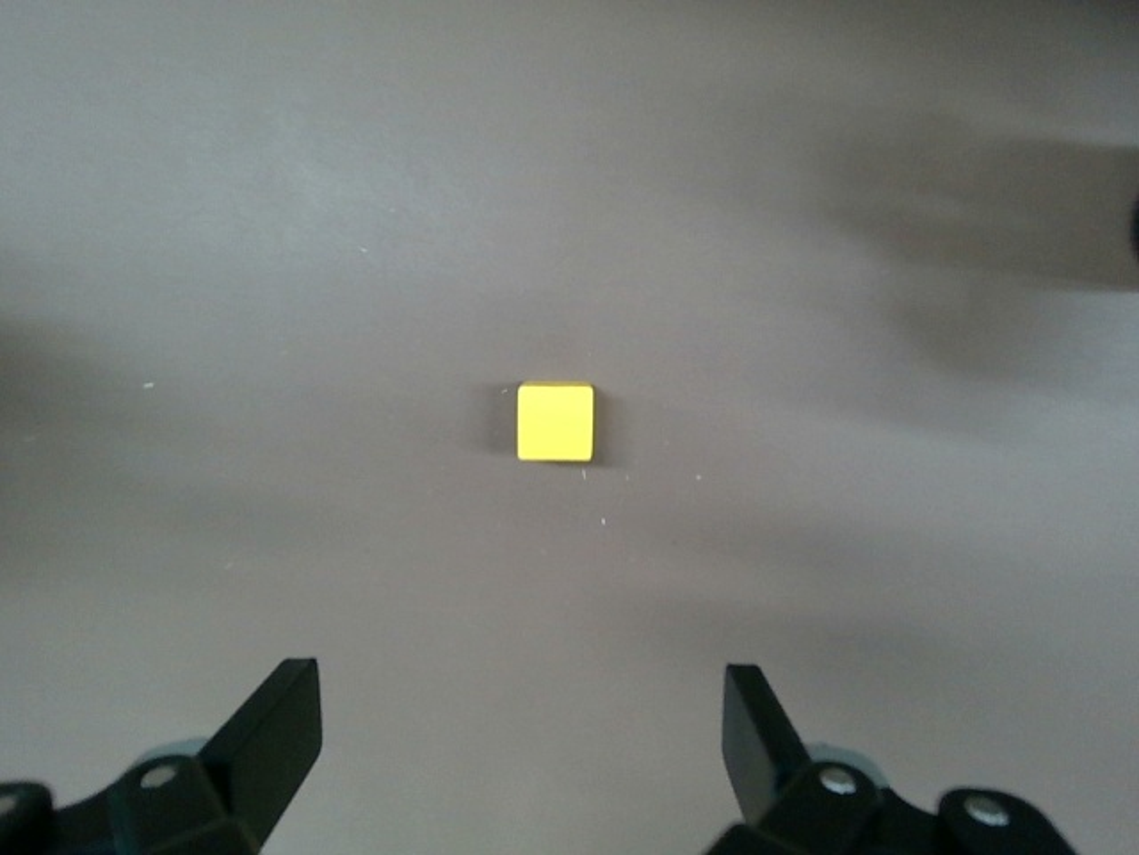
Give me the width of the small yellow cube located at x=556, y=410, please. In centimetres, please.
5.0

At what distance from the camera does the small yellow cube located at x=556, y=410 appear? In centimetres, please.
46.0

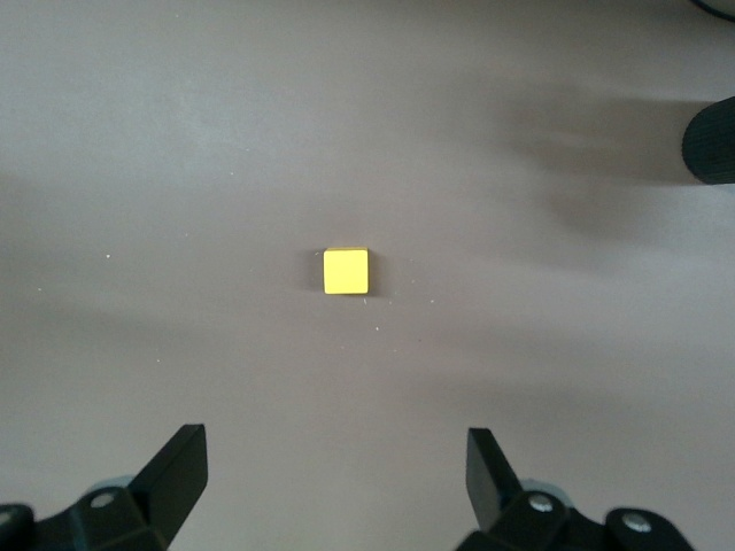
At what distance from the camera does the small yellow cube located at x=346, y=264 appear? In centimetres, please.
50.9

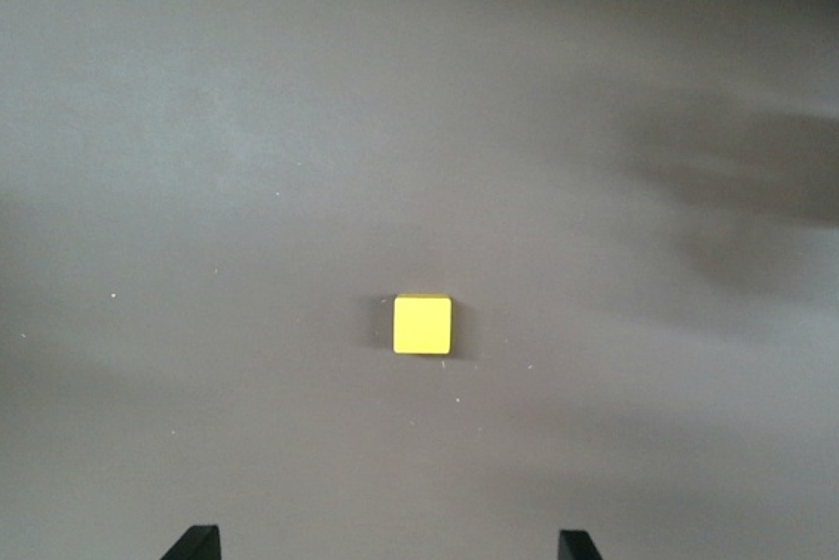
At what distance from the camera does the small yellow cube located at x=420, y=317 appear? In centimetres, please.
51.1

